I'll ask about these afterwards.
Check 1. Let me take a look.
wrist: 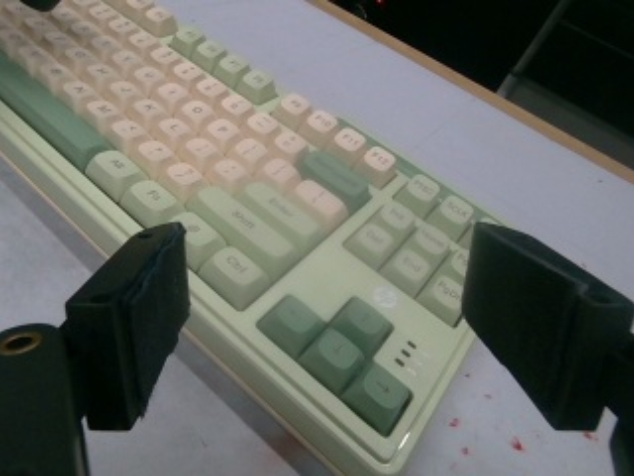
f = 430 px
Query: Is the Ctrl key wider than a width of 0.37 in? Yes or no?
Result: yes
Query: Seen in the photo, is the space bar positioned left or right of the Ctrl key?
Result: left
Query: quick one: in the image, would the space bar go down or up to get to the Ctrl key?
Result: down
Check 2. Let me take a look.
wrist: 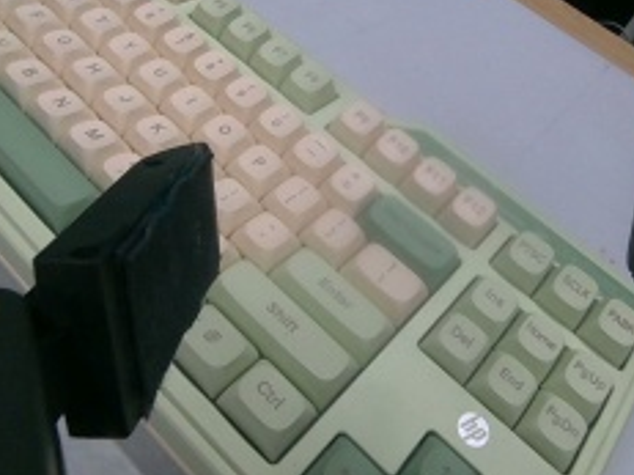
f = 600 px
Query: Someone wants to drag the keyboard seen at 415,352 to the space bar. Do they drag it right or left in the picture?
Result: left
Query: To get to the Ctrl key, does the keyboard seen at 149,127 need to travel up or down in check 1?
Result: down
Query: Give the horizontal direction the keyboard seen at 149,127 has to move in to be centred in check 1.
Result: right
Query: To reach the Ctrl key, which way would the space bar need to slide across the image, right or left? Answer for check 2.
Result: right
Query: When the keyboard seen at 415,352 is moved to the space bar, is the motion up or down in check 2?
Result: up
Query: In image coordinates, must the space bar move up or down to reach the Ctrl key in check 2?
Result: down
